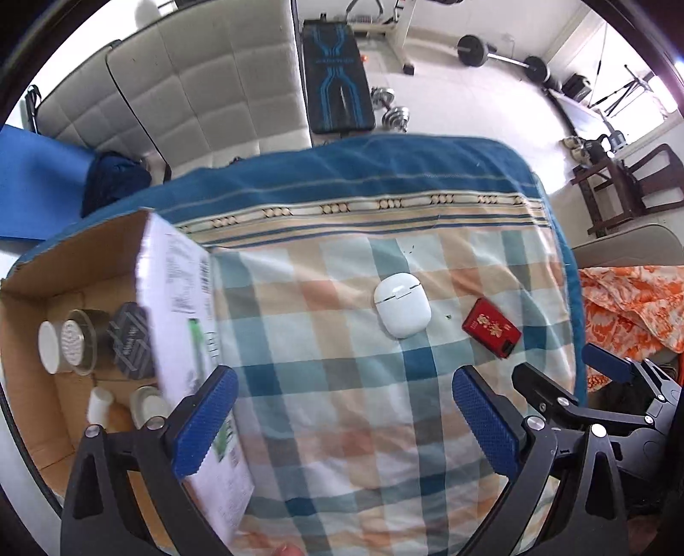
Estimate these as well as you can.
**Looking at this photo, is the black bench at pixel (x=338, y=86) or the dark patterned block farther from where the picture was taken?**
black bench

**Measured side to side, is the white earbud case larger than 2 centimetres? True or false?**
true

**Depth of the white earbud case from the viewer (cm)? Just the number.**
21.9

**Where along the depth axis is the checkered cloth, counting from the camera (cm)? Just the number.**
22.5

